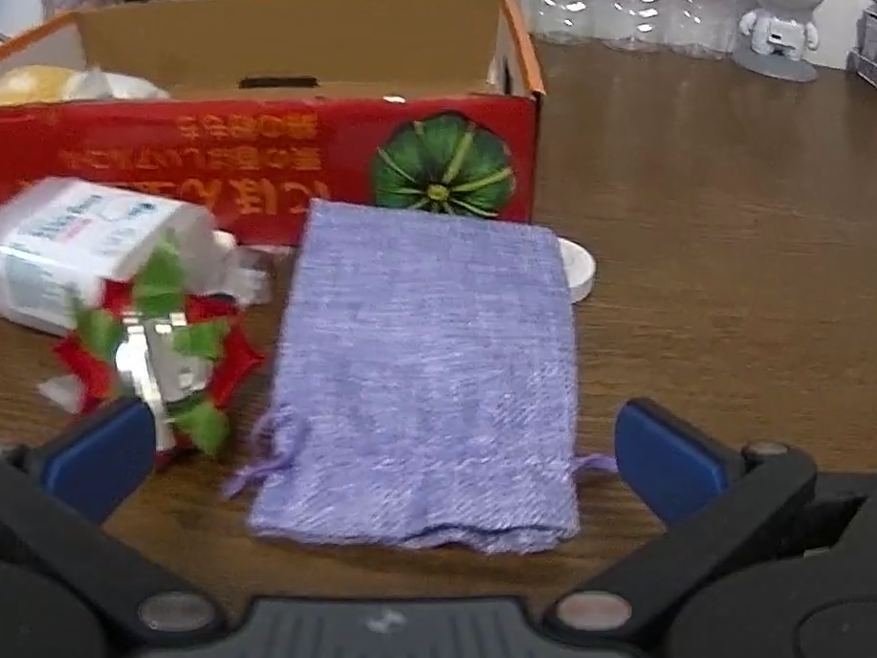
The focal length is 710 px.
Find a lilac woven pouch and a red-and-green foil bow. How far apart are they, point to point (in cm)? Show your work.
Lilac woven pouch: pixel (427, 377), depth ~ 21.1 cm
Red-and-green foil bow: pixel (161, 359), depth ~ 20.1 cm
Offset in the image plane ~ 7.9 cm
Depth offset = 21.1 - 20.1 = 1.0 cm
Straight-line distance = sqrt(offset in the image plane**2 + depth offset**2) = sqrt(7.9**2 + 1.0**2) = 8.0 cm
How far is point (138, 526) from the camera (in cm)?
18.5
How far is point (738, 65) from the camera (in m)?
0.579
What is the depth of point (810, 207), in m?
0.344
